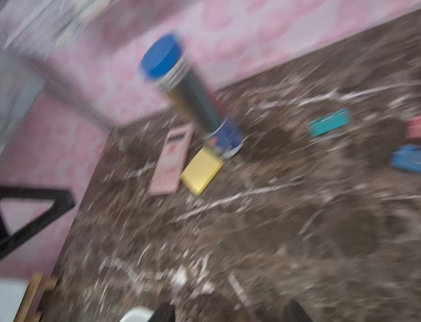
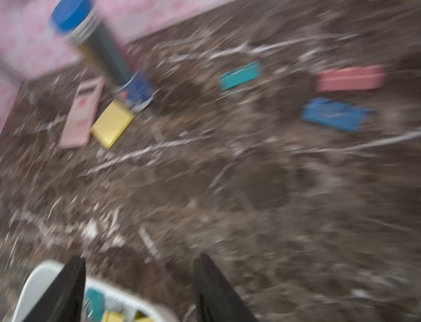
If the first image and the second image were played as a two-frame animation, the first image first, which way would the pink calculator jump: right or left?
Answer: left
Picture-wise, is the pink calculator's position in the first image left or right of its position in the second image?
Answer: right
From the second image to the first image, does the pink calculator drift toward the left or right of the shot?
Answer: right
